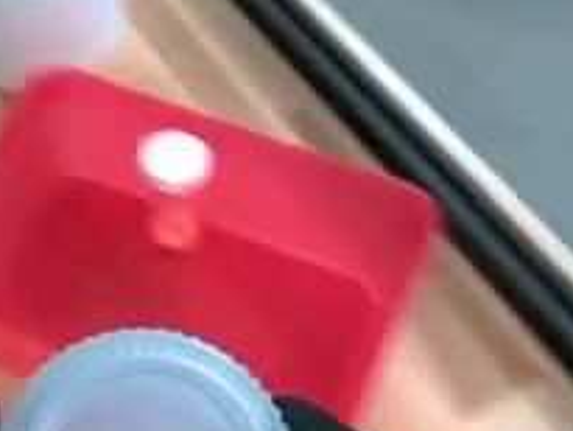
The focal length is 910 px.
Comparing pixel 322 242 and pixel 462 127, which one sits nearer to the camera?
pixel 322 242

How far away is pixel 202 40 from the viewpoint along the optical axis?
50.4 cm

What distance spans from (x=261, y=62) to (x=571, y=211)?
106.3cm

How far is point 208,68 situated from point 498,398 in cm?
21.9

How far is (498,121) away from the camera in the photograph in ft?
5.111

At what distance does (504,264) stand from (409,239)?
0.195 ft

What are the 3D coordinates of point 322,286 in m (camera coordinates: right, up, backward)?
(0.014, -0.033, -0.428)

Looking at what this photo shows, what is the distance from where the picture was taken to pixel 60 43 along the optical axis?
1.497ft

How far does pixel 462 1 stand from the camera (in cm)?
169.8

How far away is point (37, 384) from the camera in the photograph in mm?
93

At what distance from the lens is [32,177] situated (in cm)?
41.8

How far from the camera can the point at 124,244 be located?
430 mm

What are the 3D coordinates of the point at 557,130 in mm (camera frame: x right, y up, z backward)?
(401, 126, -1556)

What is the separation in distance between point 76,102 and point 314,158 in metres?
0.110

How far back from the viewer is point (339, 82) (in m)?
0.476

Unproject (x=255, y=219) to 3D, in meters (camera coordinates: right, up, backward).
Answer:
(-0.016, -0.002, -0.428)

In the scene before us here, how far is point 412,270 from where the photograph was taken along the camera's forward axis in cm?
37.4

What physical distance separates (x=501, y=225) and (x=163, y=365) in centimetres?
35.9

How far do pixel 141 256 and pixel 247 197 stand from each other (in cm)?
5.7
